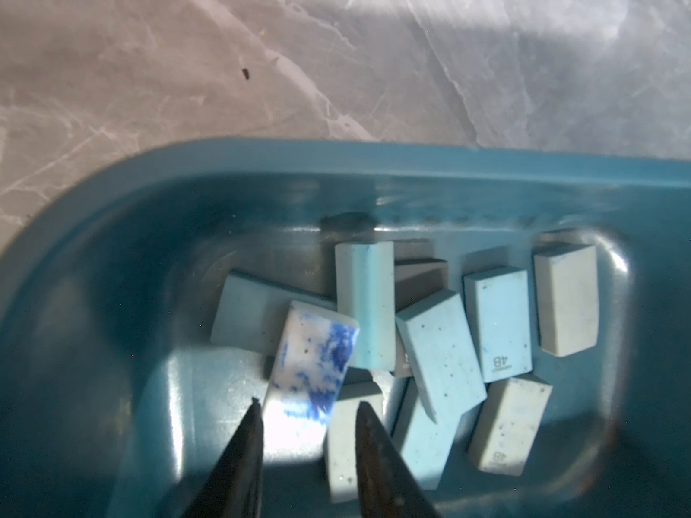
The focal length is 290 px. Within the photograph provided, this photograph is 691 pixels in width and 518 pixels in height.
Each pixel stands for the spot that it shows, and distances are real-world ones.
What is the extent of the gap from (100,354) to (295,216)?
70 millimetres

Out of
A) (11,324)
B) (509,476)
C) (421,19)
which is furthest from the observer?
(509,476)

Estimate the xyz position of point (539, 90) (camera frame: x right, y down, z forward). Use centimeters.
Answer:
(8.5, -7.0, 13.9)

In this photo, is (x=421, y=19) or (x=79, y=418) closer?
(x=79, y=418)

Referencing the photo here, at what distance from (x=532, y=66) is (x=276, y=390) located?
16.6cm

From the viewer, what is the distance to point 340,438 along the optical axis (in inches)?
4.78

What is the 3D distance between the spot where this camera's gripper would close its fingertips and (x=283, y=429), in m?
0.024

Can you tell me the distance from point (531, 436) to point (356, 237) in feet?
0.404

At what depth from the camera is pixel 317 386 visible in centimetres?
10.8

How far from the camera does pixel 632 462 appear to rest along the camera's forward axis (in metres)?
0.164

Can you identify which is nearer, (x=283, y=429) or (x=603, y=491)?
(x=283, y=429)

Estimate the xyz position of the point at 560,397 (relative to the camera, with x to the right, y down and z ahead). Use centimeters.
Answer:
(10.8, 6.6, 16.4)

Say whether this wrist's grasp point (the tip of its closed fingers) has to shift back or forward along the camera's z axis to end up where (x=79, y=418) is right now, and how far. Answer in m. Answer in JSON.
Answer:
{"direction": "back", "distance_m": 0.031}

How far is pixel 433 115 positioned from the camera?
0.127 m

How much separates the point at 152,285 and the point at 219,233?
0.092 feet

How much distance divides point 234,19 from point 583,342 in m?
0.197

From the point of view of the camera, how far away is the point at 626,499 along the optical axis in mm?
160

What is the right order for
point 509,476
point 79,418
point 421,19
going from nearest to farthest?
point 79,418, point 421,19, point 509,476

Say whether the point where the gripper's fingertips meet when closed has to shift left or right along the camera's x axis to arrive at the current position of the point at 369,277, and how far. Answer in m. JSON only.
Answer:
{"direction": "right", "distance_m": 0.019}

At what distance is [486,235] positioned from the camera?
0.136 m

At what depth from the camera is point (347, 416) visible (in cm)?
12.1

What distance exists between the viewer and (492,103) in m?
0.134

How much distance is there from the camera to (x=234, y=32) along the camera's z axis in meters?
0.100

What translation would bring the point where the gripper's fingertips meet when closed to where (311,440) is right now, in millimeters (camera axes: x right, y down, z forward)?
(-4, 26, 32)

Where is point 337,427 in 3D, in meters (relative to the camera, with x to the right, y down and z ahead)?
(-0.004, 0.065, 0.120)

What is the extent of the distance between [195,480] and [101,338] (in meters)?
0.080

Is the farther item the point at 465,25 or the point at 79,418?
the point at 465,25
